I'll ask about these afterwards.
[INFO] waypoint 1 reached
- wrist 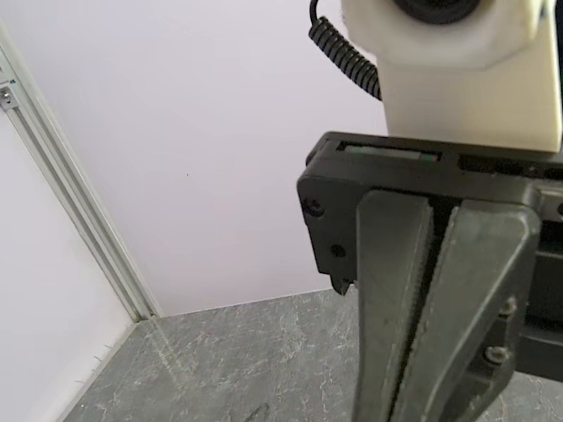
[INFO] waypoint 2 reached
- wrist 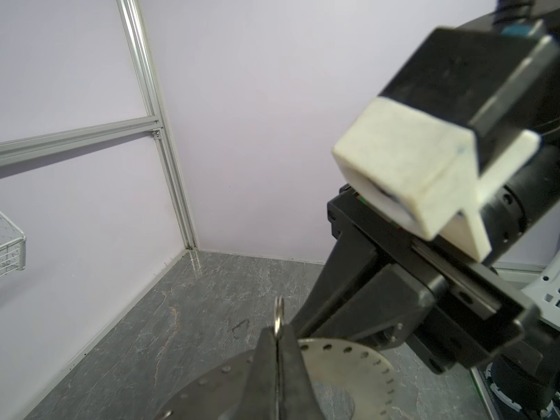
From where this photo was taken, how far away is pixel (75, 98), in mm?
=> Approx. 473 millimetres
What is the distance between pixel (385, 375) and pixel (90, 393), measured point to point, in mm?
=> Approx. 551 millimetres
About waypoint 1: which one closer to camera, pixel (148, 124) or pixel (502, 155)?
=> Pixel (502, 155)
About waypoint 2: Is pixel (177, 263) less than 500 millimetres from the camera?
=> No
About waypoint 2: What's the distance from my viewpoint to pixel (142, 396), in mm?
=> Approx. 405 millimetres
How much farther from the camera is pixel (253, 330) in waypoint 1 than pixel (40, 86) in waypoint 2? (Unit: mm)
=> 280 millimetres
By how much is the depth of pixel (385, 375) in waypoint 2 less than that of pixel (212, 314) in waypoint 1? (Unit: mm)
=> 676 millimetres
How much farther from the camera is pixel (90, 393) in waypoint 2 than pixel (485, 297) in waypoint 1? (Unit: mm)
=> 308 millimetres
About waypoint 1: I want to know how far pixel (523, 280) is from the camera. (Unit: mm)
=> Approx. 112 millimetres
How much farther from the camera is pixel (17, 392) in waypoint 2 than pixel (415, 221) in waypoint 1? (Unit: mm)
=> 278 millimetres
